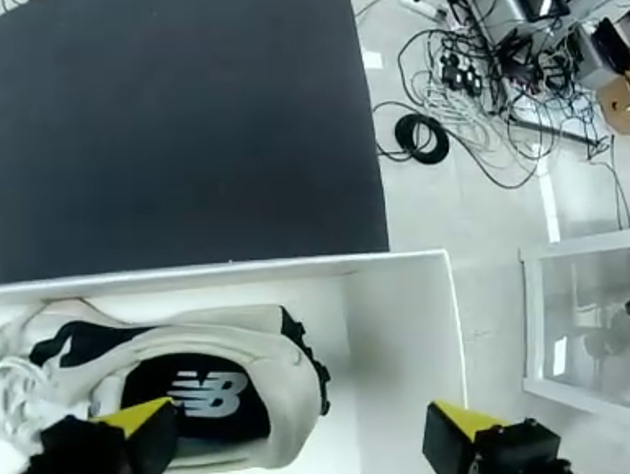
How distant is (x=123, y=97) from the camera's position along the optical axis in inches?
9.86

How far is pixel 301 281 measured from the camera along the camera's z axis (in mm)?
241

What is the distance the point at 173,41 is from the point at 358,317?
0.954ft

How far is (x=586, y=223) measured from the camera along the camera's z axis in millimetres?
1259

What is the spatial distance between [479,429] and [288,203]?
0.678 feet

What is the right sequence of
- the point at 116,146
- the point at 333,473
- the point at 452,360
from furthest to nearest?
the point at 116,146 → the point at 333,473 → the point at 452,360

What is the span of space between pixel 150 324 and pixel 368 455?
18.4 centimetres

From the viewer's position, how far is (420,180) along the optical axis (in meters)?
1.13

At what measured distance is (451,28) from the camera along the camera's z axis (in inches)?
50.13

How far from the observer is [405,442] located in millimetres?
153

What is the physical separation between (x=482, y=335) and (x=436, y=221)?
434 mm

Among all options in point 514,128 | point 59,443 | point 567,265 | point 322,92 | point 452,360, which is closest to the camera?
point 59,443

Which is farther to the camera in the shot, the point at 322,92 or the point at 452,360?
the point at 322,92

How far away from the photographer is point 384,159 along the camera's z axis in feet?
3.68

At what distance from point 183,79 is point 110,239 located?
0.15 metres

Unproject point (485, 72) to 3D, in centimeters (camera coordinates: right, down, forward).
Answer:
(73.3, -73.1, 123.7)

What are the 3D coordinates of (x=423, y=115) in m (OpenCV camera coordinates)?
(0.399, -0.457, 1.176)

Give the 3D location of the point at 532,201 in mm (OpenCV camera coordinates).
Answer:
(891, -173, 1207)

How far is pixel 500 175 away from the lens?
119.4 centimetres

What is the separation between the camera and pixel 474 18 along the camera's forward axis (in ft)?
4.12

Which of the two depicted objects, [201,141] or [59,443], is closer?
[59,443]

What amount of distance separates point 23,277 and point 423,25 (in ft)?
5.30

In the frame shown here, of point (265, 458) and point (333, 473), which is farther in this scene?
point (333, 473)
